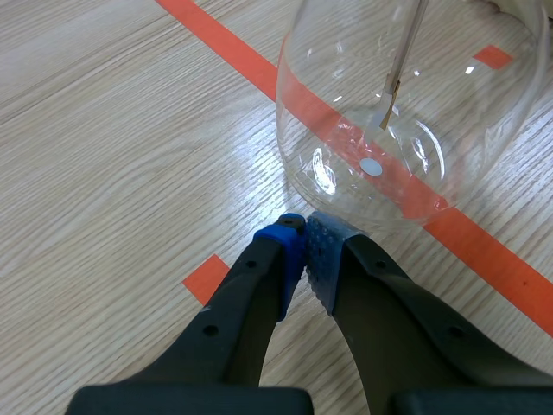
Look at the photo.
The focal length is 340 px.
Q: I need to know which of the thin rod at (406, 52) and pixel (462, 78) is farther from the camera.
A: Pixel (462, 78)
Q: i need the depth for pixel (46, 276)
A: 159 millimetres
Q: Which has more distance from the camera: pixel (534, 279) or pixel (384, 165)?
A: Pixel (384, 165)
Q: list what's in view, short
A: gripper, clear container, thin rod, orange tape, wood-grain surface
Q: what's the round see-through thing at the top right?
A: clear plastic container
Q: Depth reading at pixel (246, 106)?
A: 198 millimetres
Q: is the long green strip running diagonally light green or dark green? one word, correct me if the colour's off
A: Orange
